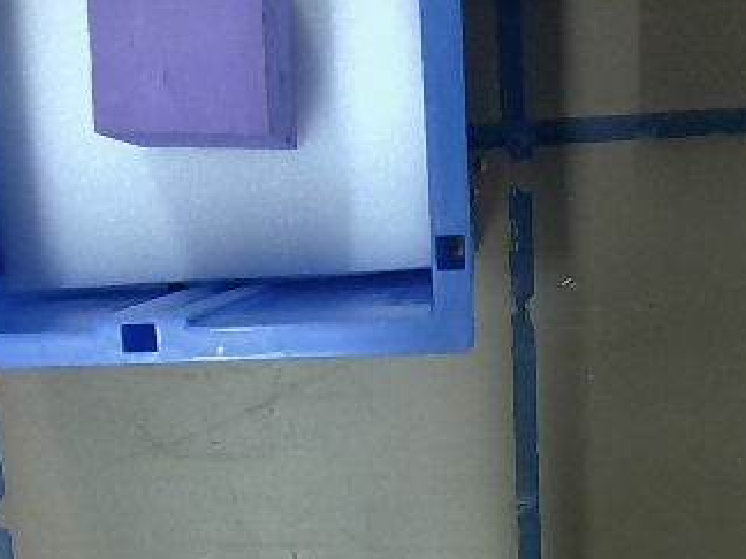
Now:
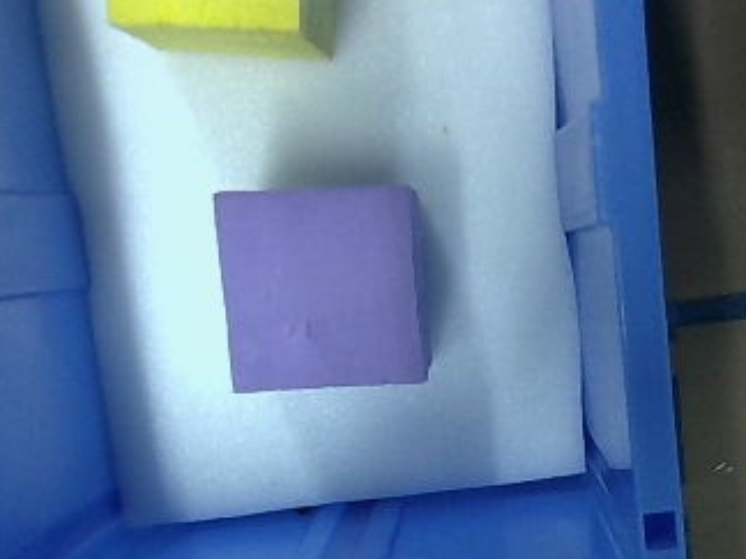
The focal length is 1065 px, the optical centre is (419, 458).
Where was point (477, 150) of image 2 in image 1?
out of view
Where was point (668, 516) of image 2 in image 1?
[459, 239]
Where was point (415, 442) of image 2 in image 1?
[278, 224]
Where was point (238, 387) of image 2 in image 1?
[98, 130]
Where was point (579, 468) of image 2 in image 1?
[427, 259]
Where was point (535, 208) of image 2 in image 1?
[398, 7]
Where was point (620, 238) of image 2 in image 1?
out of view
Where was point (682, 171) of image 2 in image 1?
out of view
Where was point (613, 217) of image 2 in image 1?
out of view
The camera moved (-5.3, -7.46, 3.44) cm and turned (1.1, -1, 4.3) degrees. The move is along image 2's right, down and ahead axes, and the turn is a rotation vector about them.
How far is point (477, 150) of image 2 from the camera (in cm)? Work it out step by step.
Same point in image 1: out of view, so can't triangulate
Depth by eye ≈ 36.6 cm
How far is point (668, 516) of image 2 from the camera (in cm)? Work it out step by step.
Same point in image 1: (459, 239)
Lens distortion: small
Corrected for the turn = (459, 239) rotated by (-1.1, 1, -4.3) degrees = (462, 257)
Parallax in y = 257 - 516 = -259 px
Pixels from centre = 257 - 458 = -201 px
Depth = (focal length × move down - pixels from centre × move ahead) / parallax = (1065 × (-7.46) - (-201) × 3.44) / (-259) = (-7944.9 - (-691.44)) / (-259) = -7253.46 / (-259) = 28.0 cm
